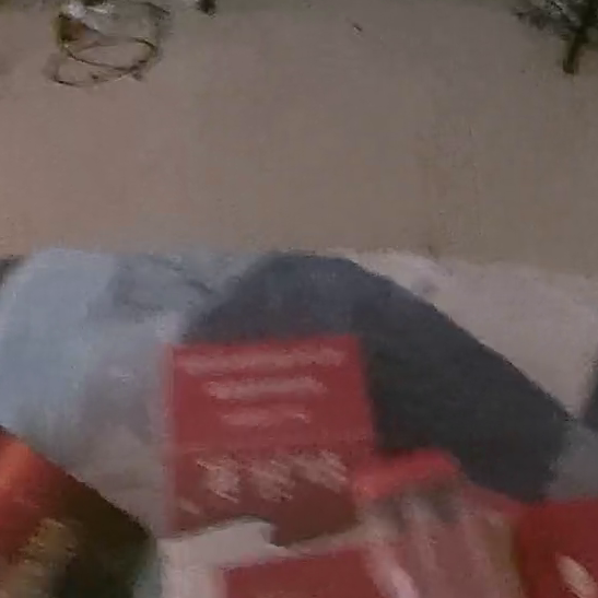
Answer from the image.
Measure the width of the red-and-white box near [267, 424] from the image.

About 5.5 cm, judging by the image.

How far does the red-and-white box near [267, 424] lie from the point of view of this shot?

Approximately 17.7 cm.

